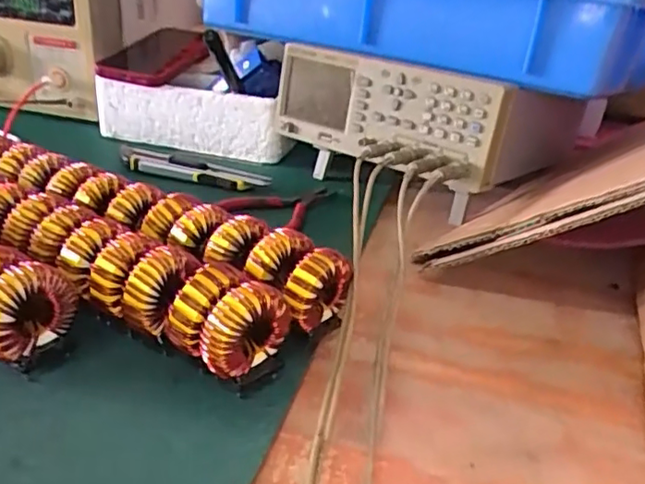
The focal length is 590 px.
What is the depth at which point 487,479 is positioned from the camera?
0.926ft

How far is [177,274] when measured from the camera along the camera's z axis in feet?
1.085

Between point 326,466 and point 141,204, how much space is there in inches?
8.39

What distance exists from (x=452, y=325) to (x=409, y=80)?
0.191 m

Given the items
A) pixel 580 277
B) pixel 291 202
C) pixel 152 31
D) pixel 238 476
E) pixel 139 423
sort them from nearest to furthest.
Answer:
pixel 238 476 < pixel 139 423 < pixel 580 277 < pixel 291 202 < pixel 152 31

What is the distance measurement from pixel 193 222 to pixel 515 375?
0.713 ft

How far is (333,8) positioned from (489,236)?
0.227 m

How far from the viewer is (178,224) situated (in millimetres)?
373

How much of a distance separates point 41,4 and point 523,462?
1.938 feet

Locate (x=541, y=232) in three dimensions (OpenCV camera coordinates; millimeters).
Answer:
(136, -6, 371)

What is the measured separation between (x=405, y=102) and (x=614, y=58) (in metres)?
0.154

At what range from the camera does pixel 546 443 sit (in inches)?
12.00

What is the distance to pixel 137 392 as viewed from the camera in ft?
1.029

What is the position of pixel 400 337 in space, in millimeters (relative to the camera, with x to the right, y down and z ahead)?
(48, 59, 369)

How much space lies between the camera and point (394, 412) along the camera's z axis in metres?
0.318

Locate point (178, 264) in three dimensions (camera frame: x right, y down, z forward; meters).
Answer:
(-0.080, 0.013, 0.332)

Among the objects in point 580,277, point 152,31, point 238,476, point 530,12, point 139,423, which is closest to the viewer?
point 238,476

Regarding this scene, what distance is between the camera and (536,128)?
0.519 metres

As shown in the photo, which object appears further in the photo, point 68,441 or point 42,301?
point 42,301

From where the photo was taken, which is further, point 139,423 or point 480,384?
point 480,384

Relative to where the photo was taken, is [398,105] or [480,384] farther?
[398,105]

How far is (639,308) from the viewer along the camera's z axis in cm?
40.3

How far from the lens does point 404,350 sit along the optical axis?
1.188 ft
